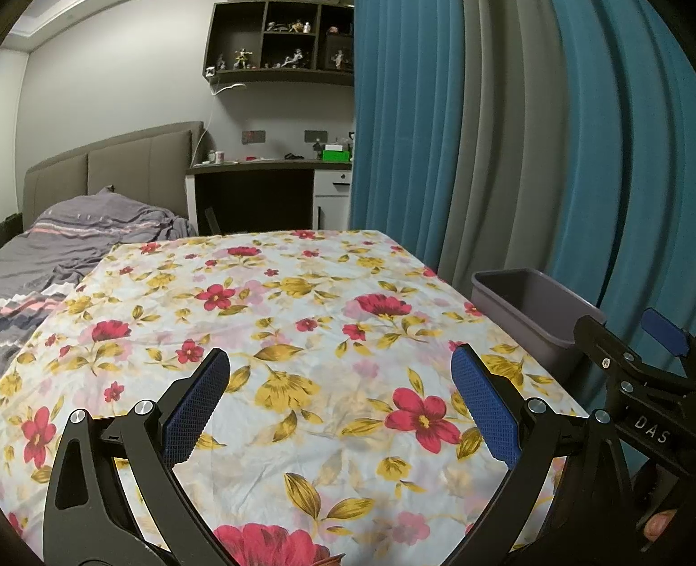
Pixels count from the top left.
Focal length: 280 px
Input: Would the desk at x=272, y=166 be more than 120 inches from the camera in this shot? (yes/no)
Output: no
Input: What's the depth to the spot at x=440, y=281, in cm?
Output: I'd say 51.8 centimetres.
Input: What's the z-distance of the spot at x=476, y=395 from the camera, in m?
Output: Approximately 0.087 metres.
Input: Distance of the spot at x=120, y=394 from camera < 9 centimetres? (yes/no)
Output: no
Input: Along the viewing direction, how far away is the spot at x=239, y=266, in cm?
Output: That's 51.6 centimetres.
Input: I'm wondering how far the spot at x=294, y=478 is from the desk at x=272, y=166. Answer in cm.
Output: Roughly 142.7 centimetres in a straight line.
